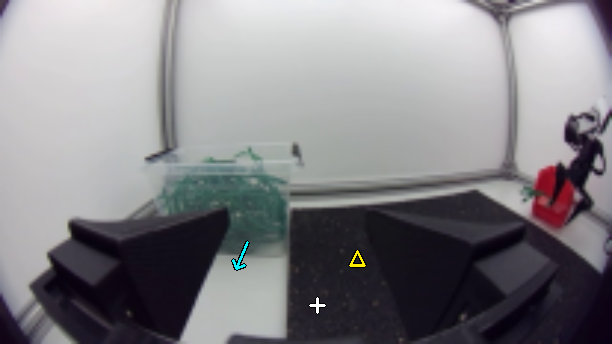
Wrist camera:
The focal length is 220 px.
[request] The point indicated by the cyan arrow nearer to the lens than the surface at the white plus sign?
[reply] No
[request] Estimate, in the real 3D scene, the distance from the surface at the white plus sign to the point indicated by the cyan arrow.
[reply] Around 154 mm
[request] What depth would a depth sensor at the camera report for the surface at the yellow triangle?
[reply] Around 317 mm
